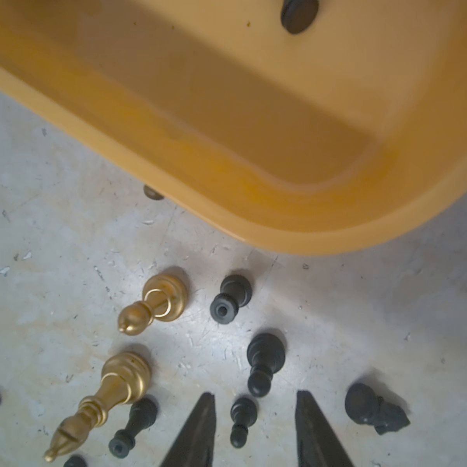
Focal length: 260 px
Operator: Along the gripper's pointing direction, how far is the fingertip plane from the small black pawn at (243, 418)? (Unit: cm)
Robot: approximately 2.7 cm
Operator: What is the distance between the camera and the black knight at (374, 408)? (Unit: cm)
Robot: approximately 12.9 cm
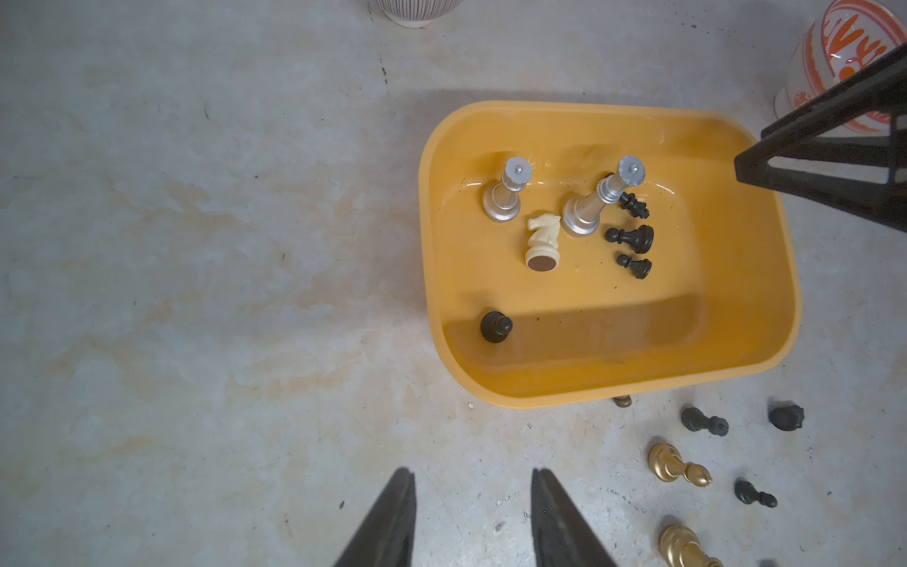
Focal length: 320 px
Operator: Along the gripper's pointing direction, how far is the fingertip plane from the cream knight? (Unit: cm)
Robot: approximately 16.0 cm
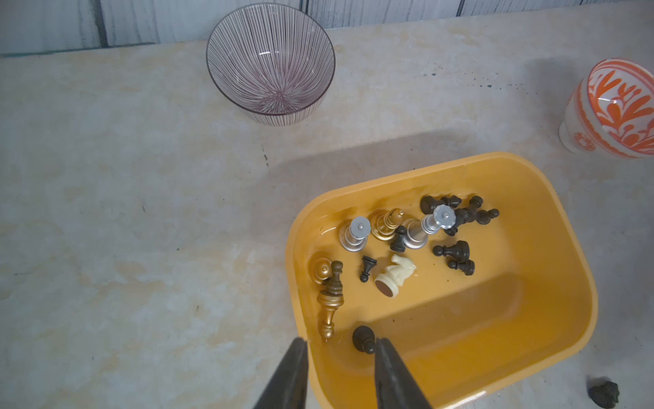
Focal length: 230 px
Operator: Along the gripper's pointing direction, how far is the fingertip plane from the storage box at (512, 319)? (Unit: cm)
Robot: approximately 10.0 cm
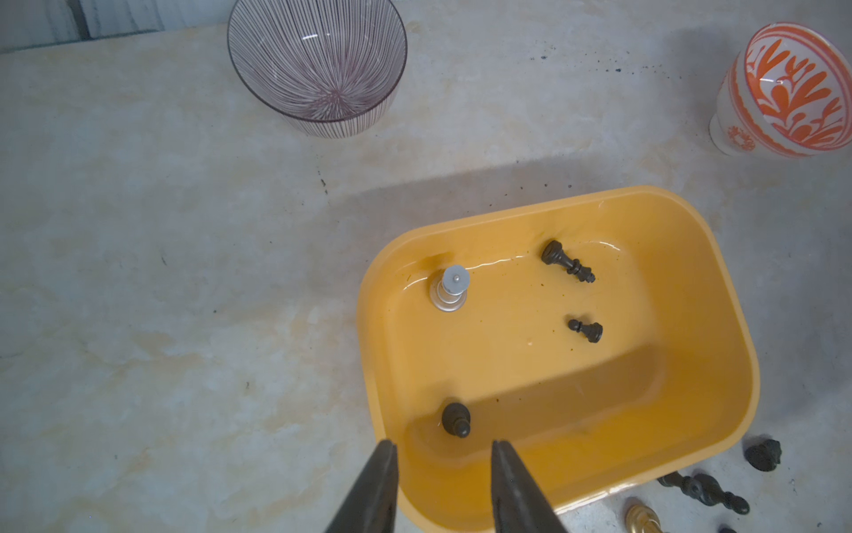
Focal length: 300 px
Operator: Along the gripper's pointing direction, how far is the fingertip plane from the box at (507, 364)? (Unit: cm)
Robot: approximately 11.6 cm
